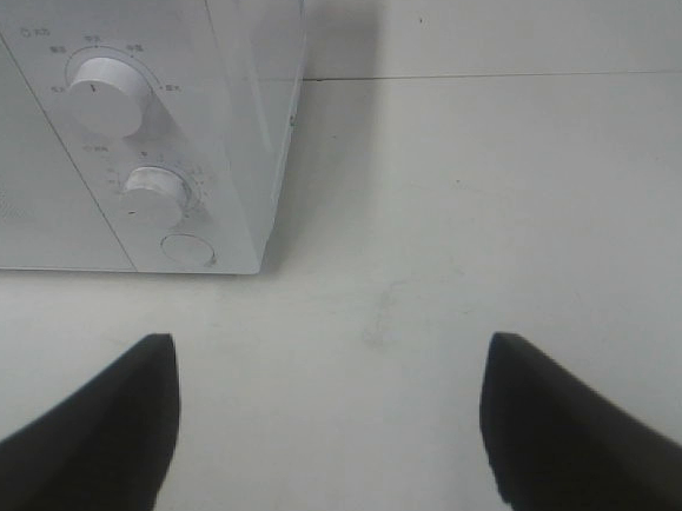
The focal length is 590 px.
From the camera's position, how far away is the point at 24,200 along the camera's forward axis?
0.38 m

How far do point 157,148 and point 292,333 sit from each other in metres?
0.16

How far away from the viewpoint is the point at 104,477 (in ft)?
0.28

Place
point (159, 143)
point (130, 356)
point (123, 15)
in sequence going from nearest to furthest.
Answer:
point (130, 356)
point (123, 15)
point (159, 143)

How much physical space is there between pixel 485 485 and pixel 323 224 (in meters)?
0.22

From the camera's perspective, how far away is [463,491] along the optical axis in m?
0.34

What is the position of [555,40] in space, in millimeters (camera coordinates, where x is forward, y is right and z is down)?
(587, 214, -215)

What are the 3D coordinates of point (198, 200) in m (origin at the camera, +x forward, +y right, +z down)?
(0.359, -0.088, -0.034)

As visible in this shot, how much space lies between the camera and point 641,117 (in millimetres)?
514

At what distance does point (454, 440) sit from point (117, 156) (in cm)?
25.8

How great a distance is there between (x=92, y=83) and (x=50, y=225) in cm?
15.9

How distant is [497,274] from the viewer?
0.43m

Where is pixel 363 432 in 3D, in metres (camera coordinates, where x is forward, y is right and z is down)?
(0.367, 0.013, 0.108)

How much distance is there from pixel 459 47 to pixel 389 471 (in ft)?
1.40

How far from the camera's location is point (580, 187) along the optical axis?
0.47m

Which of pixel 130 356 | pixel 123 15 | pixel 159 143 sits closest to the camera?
pixel 130 356

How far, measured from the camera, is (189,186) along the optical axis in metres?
0.35

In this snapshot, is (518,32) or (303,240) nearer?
(303,240)

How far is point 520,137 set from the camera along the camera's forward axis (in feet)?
1.68

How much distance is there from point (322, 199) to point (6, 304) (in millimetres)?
253

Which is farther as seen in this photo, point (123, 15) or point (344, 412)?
point (344, 412)

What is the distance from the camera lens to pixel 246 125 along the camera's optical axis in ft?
1.20

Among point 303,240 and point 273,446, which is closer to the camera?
point 273,446
